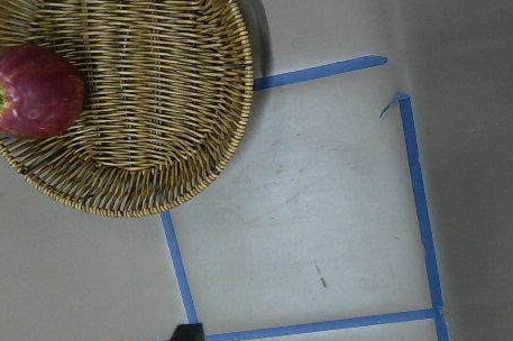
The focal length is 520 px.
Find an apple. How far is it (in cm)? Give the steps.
Pixel: (27, 92)
Opposite edges: (0, 133), (54, 53)
Apparent size = sqrt((54 - 0)^2 + (133 - 53)^2) = 97 px
Real size ≈ 8.2 cm
Distance from the camera = focal length * real size / apparent size = 520 * 8.2 / 97 = 44.0 cm
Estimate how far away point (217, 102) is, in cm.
47.3
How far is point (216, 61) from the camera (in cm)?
46.3
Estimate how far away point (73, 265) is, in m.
0.532
